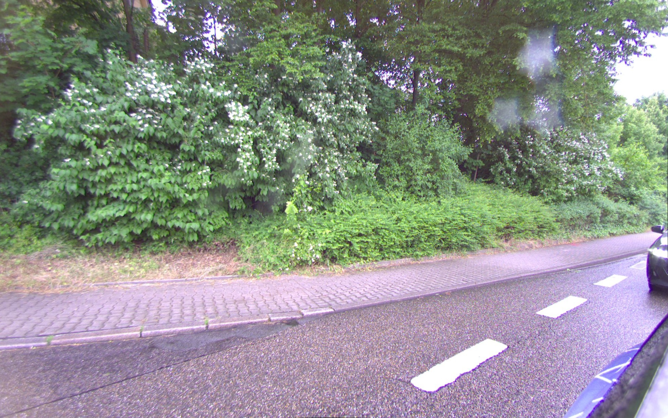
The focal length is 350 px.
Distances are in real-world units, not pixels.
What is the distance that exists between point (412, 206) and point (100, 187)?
6.35 metres

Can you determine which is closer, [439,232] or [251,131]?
[251,131]

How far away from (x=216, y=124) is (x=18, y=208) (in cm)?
385

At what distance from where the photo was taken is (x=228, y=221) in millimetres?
7260

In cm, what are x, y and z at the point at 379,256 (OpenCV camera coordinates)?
(111, 110, 764)

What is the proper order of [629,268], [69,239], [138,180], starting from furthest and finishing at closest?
[629,268] → [69,239] → [138,180]

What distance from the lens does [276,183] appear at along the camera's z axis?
283 inches

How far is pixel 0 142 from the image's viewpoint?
7034 mm

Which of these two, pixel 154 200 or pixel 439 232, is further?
pixel 439 232

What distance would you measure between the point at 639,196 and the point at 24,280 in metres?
26.1

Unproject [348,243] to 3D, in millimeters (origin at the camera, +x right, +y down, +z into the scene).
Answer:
(384, 764, 7192)

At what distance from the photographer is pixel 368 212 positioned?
7667 millimetres

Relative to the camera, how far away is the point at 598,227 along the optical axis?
13.5 meters

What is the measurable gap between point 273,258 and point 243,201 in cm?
143

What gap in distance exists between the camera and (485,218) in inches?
370

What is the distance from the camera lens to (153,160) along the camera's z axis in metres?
6.00

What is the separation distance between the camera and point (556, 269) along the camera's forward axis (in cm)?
773

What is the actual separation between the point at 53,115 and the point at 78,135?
42 cm

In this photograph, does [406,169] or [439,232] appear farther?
[406,169]

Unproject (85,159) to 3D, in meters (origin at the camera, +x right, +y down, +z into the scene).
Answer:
(-4.05, -0.72, 5.73)

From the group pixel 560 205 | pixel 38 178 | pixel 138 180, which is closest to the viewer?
pixel 138 180

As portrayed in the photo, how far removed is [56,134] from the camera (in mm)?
5649

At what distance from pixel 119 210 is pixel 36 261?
1.64m
